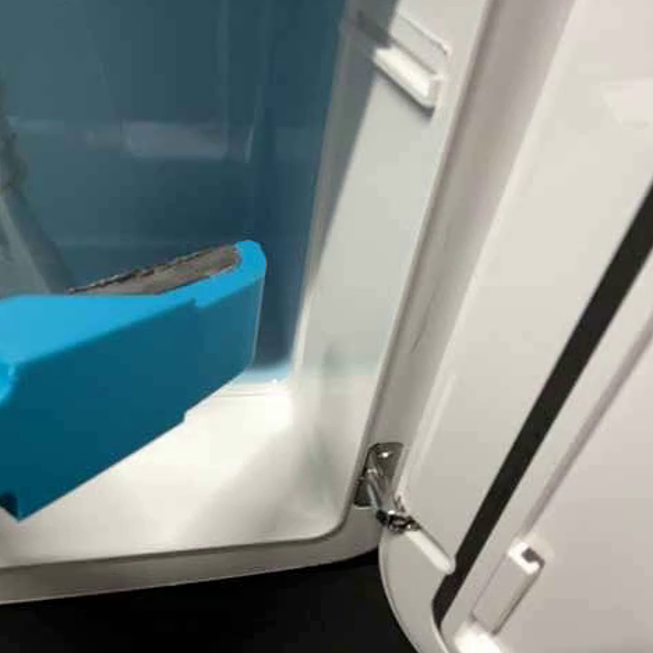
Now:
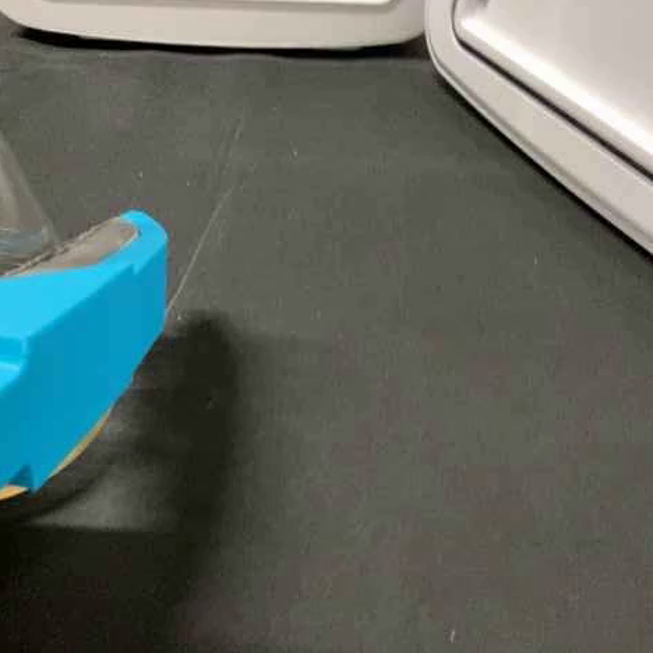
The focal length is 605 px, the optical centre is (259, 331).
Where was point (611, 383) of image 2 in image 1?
out of view
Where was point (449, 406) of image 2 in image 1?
out of view
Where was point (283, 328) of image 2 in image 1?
out of view
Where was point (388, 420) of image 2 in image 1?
out of view
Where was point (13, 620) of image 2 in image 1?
out of view
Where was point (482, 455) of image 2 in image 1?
out of view
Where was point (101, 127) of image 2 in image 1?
out of view
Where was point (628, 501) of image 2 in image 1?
out of view
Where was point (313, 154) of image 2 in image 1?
out of view
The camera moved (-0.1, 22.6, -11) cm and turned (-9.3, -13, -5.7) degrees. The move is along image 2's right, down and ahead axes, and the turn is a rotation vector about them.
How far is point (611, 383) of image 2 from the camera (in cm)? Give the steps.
In image 1: out of view, so can't triangulate
Depth by eye ≈ 20.1 cm
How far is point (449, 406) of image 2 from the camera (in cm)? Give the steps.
In image 1: out of view, so can't triangulate
Depth by eye ≈ 19.5 cm
